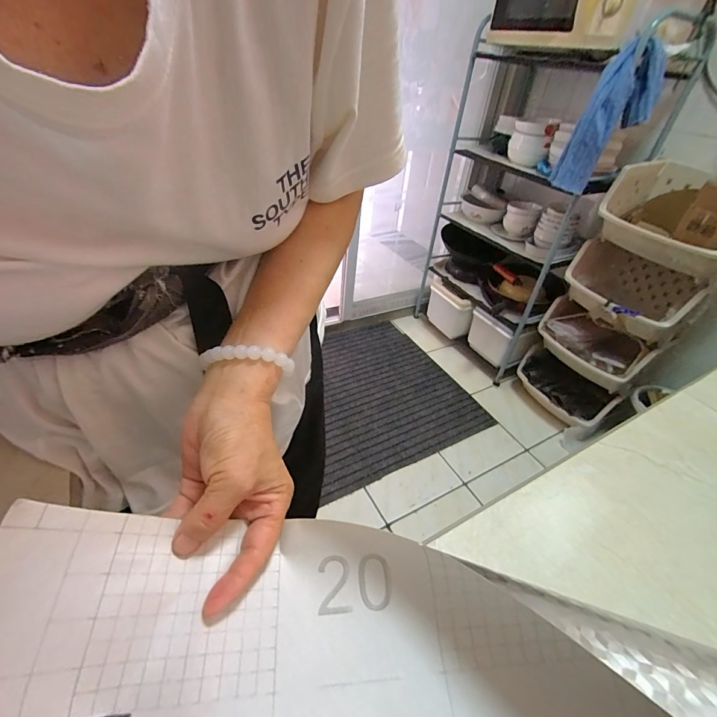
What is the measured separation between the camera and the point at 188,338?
0.29m

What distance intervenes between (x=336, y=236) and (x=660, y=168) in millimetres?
1344

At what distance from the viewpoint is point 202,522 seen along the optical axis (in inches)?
8.68

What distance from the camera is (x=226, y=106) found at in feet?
0.64

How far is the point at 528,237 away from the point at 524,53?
0.56m

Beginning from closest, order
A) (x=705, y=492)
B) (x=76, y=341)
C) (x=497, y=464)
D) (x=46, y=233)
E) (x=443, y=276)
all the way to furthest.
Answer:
(x=46, y=233) < (x=76, y=341) < (x=705, y=492) < (x=497, y=464) < (x=443, y=276)

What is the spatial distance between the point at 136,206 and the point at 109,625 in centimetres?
22.1

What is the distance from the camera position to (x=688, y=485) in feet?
1.16

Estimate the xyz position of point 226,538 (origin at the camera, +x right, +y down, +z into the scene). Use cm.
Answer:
(-8.7, 11.9, 24.3)

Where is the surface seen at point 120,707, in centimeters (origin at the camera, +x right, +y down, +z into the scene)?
(-12.0, 17.6, 18.6)

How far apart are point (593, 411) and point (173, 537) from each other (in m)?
1.42

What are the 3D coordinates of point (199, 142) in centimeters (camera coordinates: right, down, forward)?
(-8.5, -11.6, 19.8)

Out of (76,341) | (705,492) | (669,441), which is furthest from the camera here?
(669,441)

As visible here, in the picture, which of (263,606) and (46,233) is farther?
(263,606)

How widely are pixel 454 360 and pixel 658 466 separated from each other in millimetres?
1327

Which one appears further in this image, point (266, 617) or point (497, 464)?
point (497, 464)

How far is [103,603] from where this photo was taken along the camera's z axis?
19.7cm

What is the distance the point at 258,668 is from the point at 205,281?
26.0 centimetres

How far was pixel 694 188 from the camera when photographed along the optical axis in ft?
3.29

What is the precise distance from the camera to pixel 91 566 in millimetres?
199

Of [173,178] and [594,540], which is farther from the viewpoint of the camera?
[594,540]

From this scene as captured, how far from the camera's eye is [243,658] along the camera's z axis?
215 millimetres

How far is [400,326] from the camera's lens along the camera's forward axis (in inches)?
75.00
